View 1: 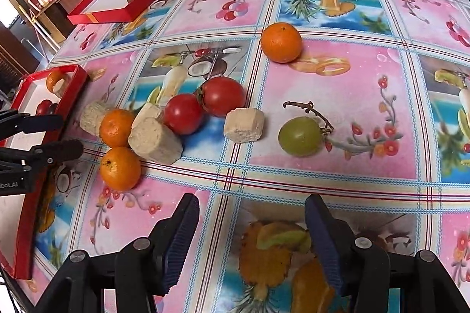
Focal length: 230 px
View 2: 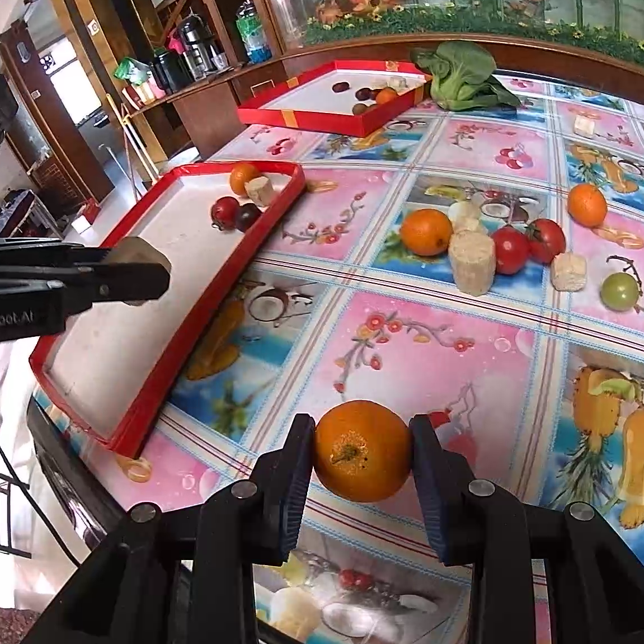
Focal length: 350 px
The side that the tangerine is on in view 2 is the right.
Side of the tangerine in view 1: left.
